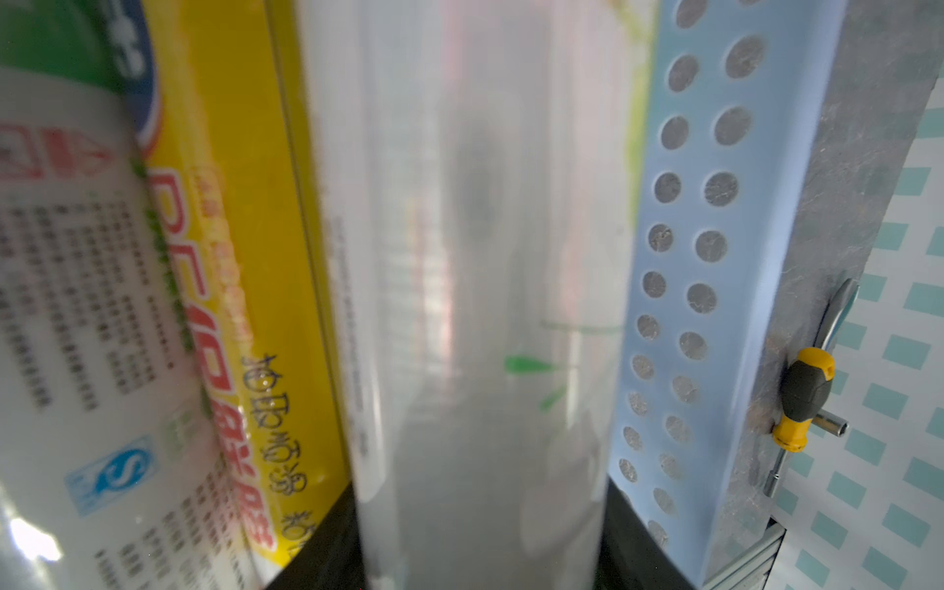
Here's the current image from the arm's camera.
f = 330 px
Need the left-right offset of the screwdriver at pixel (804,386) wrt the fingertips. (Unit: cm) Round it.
That's 31 cm to the right.
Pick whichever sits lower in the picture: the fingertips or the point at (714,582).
The point at (714,582) is lower in the picture.
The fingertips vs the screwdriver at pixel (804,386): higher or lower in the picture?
In the picture, the fingertips appear lower than the screwdriver at pixel (804,386).
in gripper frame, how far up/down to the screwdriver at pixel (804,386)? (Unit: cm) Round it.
It's 13 cm down in the gripper's frame.
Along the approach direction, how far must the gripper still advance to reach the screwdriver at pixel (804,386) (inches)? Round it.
That'd be 7 in.
